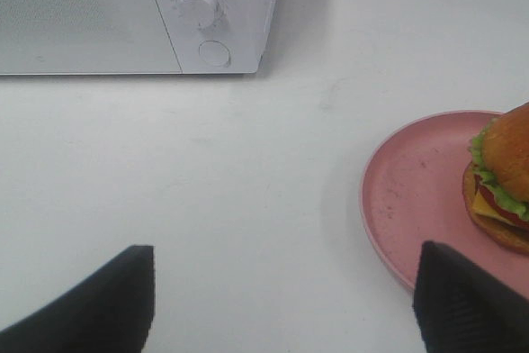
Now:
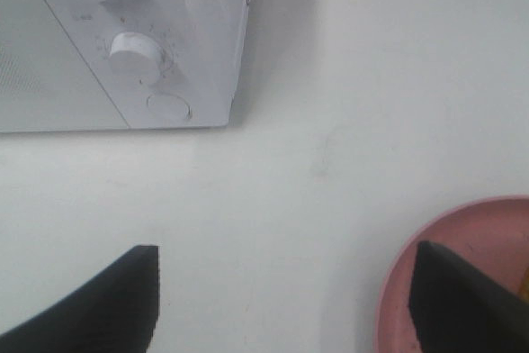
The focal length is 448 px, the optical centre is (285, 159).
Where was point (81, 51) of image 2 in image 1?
[158, 2]
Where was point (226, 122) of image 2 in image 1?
[255, 70]
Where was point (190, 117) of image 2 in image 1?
[229, 64]
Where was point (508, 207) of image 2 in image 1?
[464, 122]
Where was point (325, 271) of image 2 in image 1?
[326, 167]
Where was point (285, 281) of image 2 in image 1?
[296, 173]
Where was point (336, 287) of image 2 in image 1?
[334, 176]
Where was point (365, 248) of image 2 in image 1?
[357, 154]
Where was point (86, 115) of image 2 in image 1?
[151, 61]
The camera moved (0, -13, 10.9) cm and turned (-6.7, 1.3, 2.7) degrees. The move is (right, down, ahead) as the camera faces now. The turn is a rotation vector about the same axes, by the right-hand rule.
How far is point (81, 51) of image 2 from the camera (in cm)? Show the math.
Match in image 1: (158, 2)
Lens distortion: small
With the camera's turn undone = (158, 2) rotated by (6.7, -1.3, -2.7) degrees = (131, -54)
Shift in y = -54 - 51 = -105 px
Pixels from centre = -54 - 159 = -213 px
Depth = (focal length × move down - pixels from centre × move ahead) / shift = (448 × (-13) - (-213) × 10.9) / (-105) = (-5824 - (-2321.7)) / (-105) = -3502.3 / (-105) = 33.4 cm
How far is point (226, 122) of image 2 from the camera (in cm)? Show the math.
Match in image 1: (255, 70)
Lens distortion: small
With the camera's turn undone = (255, 70) rotated by (6.7, -1.3, -2.7) degrees = (238, 16)
Shift in y = 16 - 122 = -106 px
Pixels from centre = 16 - 159 = -143 px
Depth = (focal length × move down - pixels from centre × move ahead) / shift = (448 × (-13) - (-143) × 10.9) / (-106) = (-5824 - (-1558.7)) / (-106) = -4265.3 / (-106) = 40.2 cm
